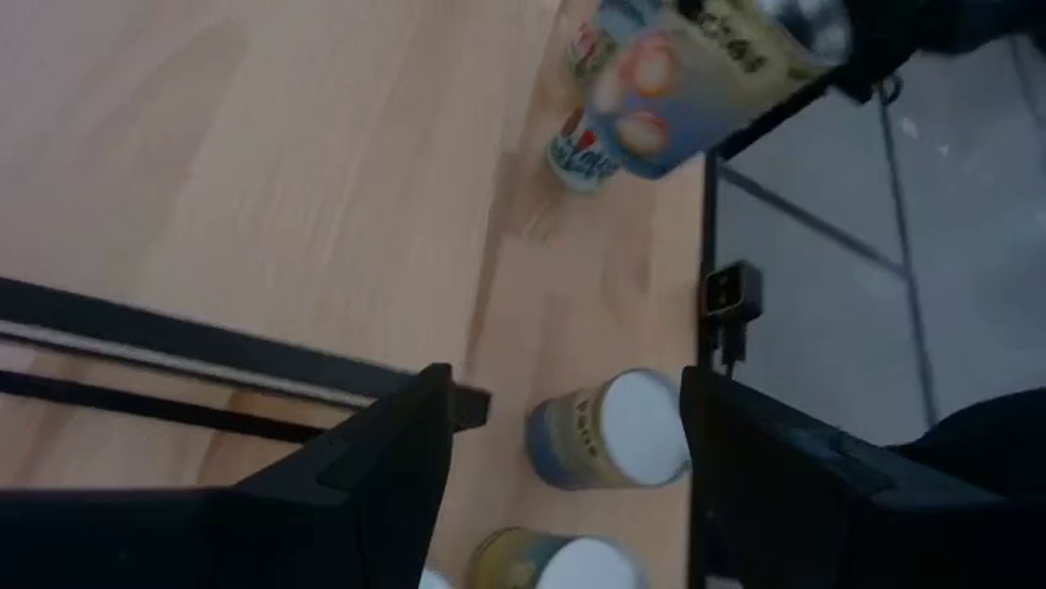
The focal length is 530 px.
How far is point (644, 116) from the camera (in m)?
0.255
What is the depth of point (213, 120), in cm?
20.3
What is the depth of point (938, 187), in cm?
258.4
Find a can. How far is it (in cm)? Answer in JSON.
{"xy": [605, 431], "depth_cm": 29.7}
